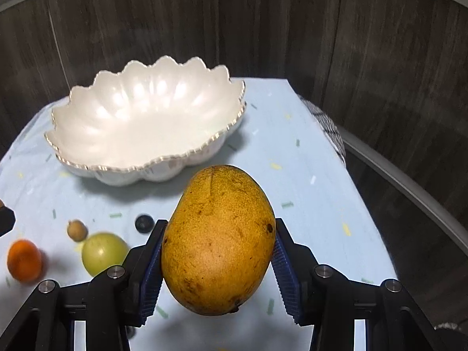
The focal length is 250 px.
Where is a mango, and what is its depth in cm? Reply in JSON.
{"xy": [218, 240], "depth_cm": 8.7}
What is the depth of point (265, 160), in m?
0.310
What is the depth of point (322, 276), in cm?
7.0
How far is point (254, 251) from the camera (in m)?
0.089
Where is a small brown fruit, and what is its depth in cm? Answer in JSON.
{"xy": [77, 230], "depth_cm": 22.2}
